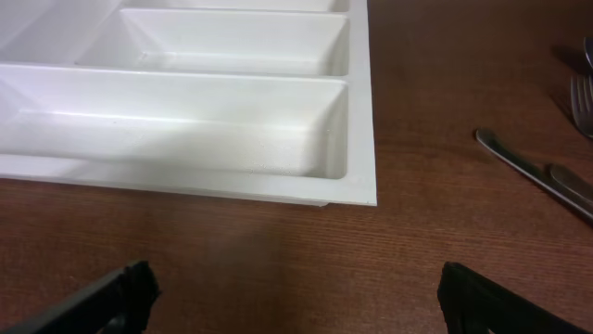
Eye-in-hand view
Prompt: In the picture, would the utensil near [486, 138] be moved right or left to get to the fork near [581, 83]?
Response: Right

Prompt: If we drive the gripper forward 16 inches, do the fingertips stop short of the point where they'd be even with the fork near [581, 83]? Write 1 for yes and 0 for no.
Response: 0

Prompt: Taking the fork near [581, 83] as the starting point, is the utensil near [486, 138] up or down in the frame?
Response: Down

